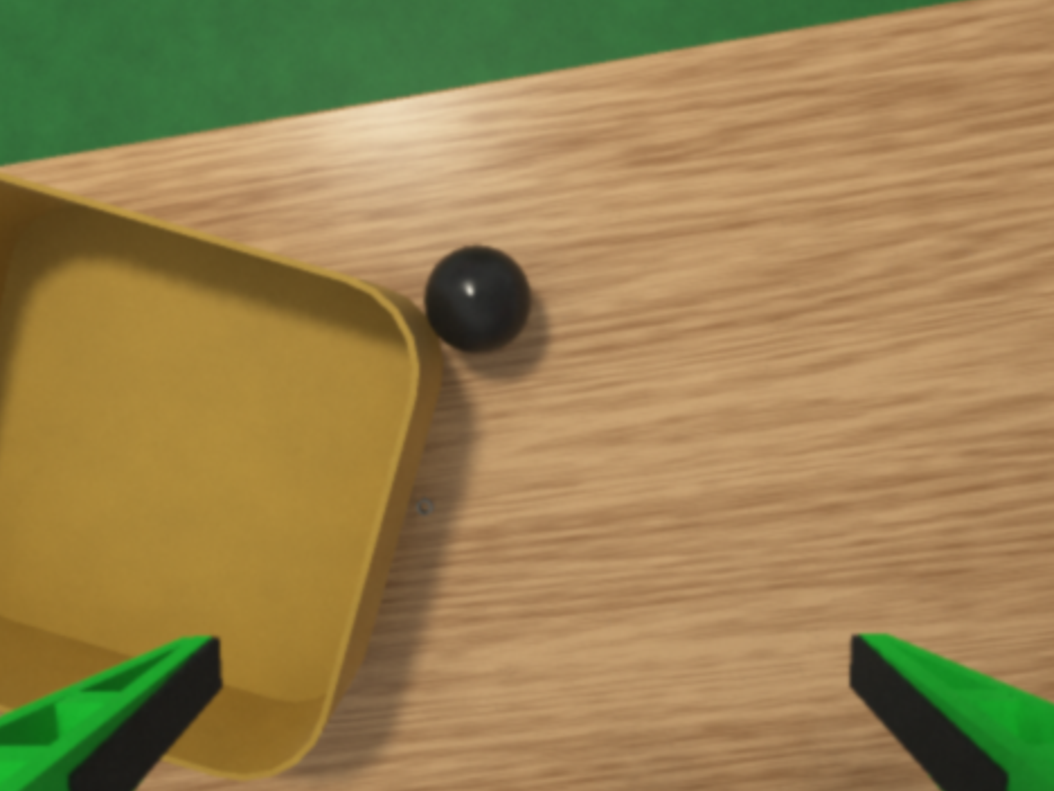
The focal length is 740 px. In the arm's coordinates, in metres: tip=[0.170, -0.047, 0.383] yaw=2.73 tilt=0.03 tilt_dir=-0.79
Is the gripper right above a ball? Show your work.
Ball: pixel (478, 300)
Where the gripper would land: (548, 421)
Offset right in the image ≈ -0.036 m
Offset up in the image ≈ 0.072 m
Image right, in the arm's axes = (cos(yaw), sin(yaw)) = (cos(2.73), sin(2.73)) = (-0.916, 0.400)
Image up, in the arm's axes = (-sin(yaw), cos(yaw)) = (-0.400, -0.916)
Move = offset right * image right + offset up * image up = -0.036 * (-0.916, 0.400) + 0.072 * (-0.400, -0.916) = (0.004, -0.080) m
New position = tip + move = (0.170, -0.047) + (0.004, -0.080) = (0.174, -0.127) m
Distance to move = sqrt(0.004^2 + (-0.080)^2) = 0.080 m
Lined up (within 0.02 m)? 0.080 >= 0.02, so no
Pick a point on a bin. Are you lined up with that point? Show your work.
Bin: pixel (170, 460)
Where the gripper would land: (548, 421)
Offset right in the image ≈ -0.242 m
Offset up in the image ≈ -0.024 m
Image right, in the arm's axes = (cos(yaw), sin(yaw)) = (cos(2.73), sin(2.73)) = (-0.916, 0.400)
Image up, in the arm's axes = (-sin(yaw), cos(yaw)) = (-0.400, -0.916)
Move = offset right * image right + offset up * image up = -0.242 * (-0.916, 0.400) + (-0.024) * (-0.400, -0.916) = (0.231, -0.075) m
New position = tip + move = (0.170, -0.047) + (0.231, -0.075) = (0.401, -0.122) m
Distance to move = sqrt(0.231^2 + (-0.075)^2) = 0.243 m
Lined up (within 0.02 m)? 0.243 >= 0.02, so no
